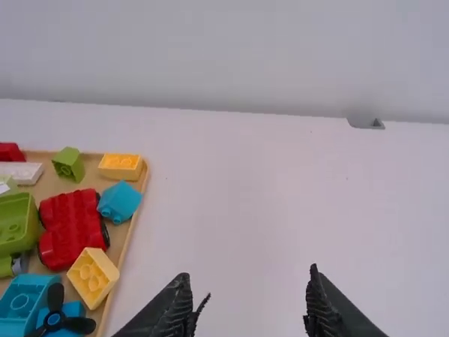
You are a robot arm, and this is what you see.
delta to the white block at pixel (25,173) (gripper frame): Left 280 mm, down 78 mm, forward 265 mm
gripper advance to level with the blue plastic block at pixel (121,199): 216 mm
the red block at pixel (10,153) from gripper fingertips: 420 mm
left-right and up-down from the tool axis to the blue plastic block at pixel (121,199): Left 141 mm, down 88 mm
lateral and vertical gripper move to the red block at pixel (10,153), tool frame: Left 305 mm, down 58 mm
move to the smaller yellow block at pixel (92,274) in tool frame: Left 141 mm, down 119 mm, forward 132 mm
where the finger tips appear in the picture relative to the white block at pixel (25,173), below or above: Below
